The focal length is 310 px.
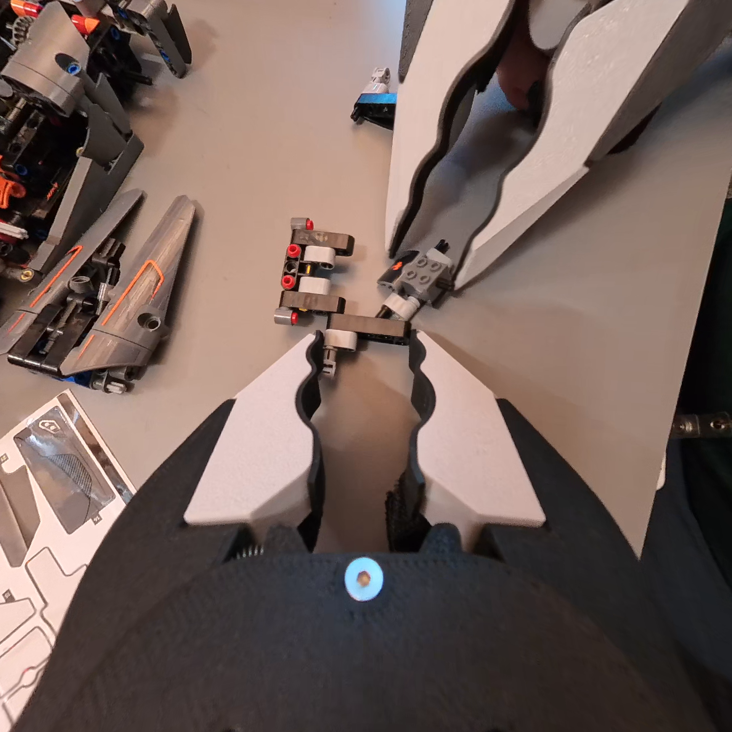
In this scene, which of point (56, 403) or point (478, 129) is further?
point (478, 129)

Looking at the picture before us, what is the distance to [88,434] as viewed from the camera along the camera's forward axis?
14.7 centimetres

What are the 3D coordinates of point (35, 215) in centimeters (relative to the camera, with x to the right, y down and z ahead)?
(-17.4, -8.0, 16.2)

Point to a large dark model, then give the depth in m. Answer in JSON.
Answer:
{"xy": [47, 99], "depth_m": 0.139}

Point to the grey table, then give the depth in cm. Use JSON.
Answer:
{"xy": [253, 158], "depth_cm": 18.0}

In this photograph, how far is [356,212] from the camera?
0.171m

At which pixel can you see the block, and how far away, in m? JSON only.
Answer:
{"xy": [422, 273], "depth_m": 0.145}

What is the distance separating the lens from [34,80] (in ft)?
0.451

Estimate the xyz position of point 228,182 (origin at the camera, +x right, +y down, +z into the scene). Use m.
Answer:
(-0.079, -0.106, 0.177)

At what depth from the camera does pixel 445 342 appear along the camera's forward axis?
6.04 inches

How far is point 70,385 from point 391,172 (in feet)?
0.607

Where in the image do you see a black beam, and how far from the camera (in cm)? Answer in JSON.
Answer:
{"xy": [370, 326], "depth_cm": 14.0}

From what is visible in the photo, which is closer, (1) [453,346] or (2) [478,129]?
(1) [453,346]

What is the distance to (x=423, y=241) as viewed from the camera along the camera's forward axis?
0.543 feet

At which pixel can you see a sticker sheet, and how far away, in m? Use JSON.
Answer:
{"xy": [47, 495], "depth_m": 0.140}

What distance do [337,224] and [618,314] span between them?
15.2cm

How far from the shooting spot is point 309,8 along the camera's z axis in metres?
0.205

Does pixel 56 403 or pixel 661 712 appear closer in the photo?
pixel 661 712

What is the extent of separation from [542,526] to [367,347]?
0.107 meters

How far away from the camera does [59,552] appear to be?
135 mm

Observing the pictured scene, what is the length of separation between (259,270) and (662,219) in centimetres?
21.8

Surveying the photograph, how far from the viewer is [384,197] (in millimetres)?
172
